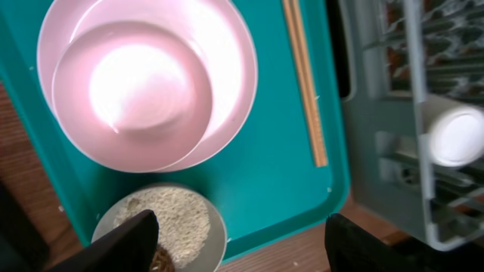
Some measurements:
<question>To approach the wooden chopstick at (320, 154) from its side facing toward the gripper, should you come in from the right or left, in the camera's view?</question>
<answer>left</answer>
<question>Rotate the picture 90 degrees anticlockwise: which edge, bottom or top, is the wooden chopstick at (320, 154) now closer to?</question>
<answer>top</answer>
